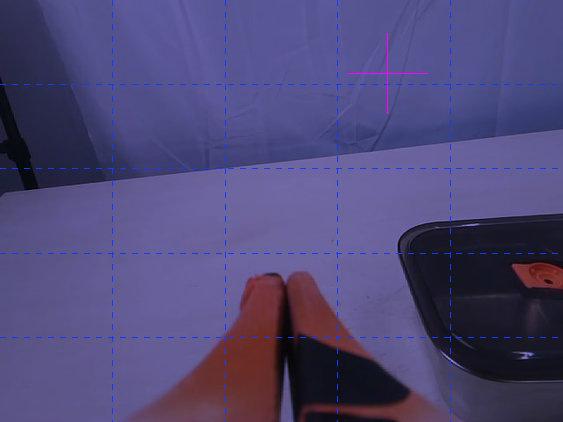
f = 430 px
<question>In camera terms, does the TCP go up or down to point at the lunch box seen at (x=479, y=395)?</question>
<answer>down</answer>
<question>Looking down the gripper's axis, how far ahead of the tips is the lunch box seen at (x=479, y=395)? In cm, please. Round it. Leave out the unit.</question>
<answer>10</answer>
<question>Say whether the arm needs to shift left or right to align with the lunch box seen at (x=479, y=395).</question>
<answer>right</answer>
